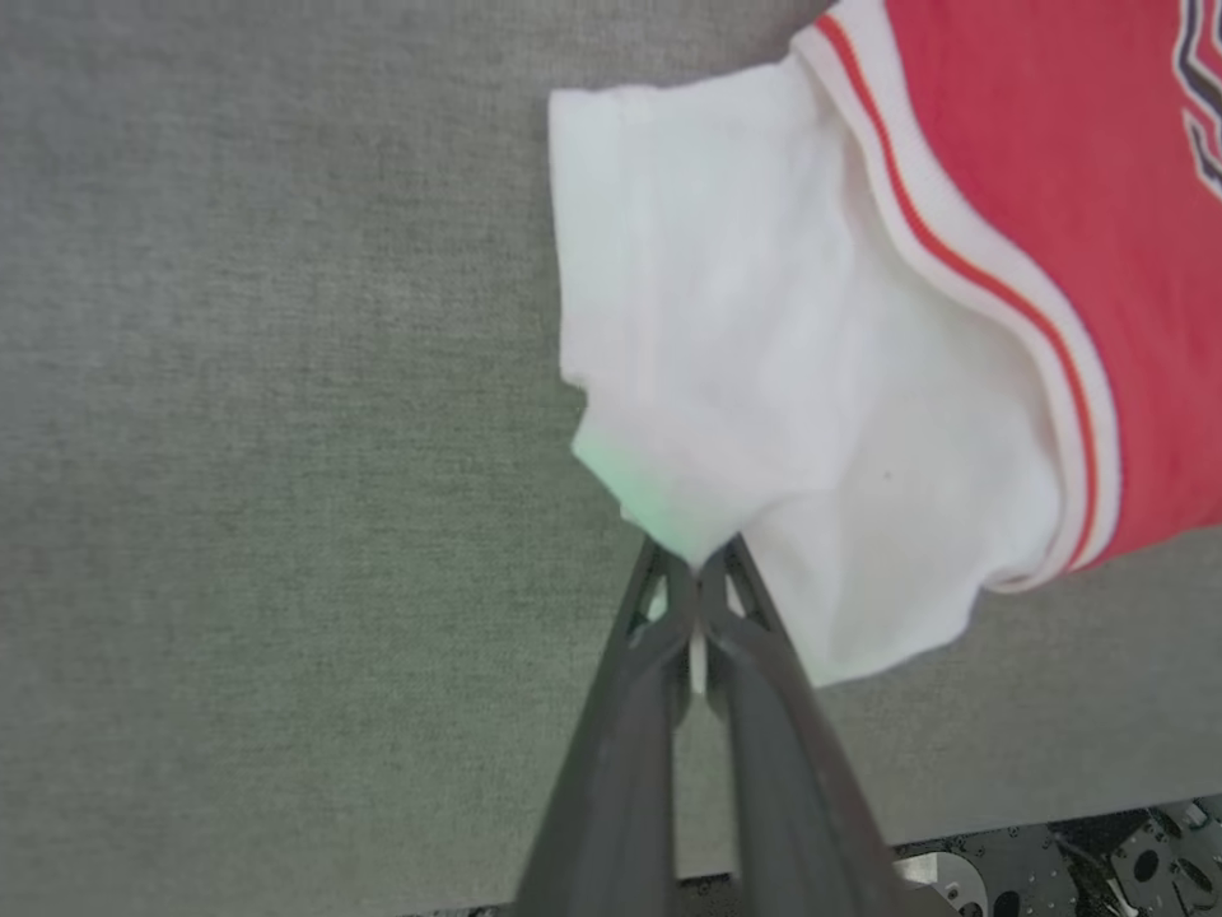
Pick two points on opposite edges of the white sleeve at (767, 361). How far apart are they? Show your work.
Physical span ≈ 13.3 cm
Edge pixels: (560, 92), (966, 618)
Span in pixels = √((966 - 560)² + (618 - 92)²) = 664 px
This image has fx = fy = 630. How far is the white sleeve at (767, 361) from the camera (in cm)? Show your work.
Distance from the camera = focal length × physical span / span in pixels = 630 × 13.3 / 664 = 12.6 cm
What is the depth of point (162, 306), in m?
0.113
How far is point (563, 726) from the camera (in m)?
0.141
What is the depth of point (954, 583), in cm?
12.5
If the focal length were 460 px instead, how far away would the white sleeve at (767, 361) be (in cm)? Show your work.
Distance from the camera = focal length × physical span / span in pixels = 460 × 13.3 / 664 = 9.2 cm
